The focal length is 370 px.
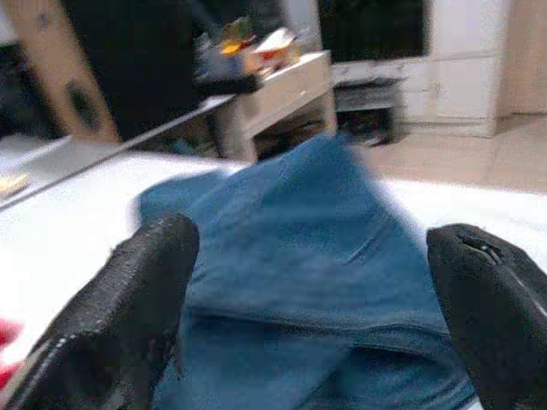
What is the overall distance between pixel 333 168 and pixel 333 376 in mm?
125

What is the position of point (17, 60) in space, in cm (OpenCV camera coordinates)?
(-60.8, -34.3, 89.4)

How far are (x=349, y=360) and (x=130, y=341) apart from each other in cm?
14.8

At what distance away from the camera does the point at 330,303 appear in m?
0.186

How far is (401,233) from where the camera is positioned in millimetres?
231

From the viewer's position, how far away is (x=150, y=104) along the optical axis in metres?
0.826

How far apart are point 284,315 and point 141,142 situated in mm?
721

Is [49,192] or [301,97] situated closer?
[49,192]

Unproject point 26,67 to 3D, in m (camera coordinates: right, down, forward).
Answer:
(-0.580, -0.325, 0.884)

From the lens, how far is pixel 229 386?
16.8cm

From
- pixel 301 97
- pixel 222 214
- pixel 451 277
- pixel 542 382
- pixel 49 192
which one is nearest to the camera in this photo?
pixel 542 382

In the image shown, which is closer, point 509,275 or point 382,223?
point 509,275

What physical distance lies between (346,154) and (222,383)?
15.9 cm

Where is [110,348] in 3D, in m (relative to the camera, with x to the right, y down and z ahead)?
(-0.027, 0.023, 0.060)

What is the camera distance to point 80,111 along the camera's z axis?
833 millimetres

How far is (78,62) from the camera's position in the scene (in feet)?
2.498

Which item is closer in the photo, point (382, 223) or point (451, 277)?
point (451, 277)

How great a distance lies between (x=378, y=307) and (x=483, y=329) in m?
0.117

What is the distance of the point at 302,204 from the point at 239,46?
942 mm

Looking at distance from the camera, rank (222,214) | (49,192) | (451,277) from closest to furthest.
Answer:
(451,277), (222,214), (49,192)

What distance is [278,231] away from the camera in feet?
0.696

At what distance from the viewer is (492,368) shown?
2.77 inches

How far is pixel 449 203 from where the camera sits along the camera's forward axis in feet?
1.177
